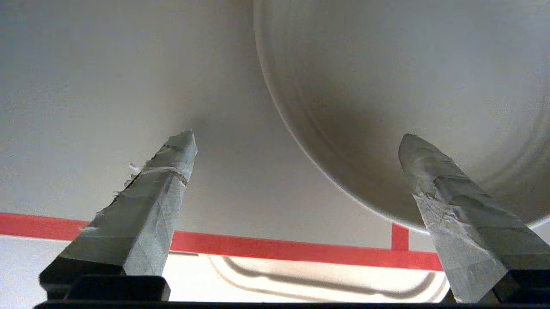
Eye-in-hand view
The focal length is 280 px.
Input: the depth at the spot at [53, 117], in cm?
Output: 11.8 centimetres
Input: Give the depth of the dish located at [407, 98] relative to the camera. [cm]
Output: 14.6 centimetres
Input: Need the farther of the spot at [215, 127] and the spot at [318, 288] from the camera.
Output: the spot at [318, 288]
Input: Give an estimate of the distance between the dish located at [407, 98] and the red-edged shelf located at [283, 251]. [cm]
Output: 10.1 centimetres
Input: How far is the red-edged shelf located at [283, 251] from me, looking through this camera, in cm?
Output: 12.8 centimetres
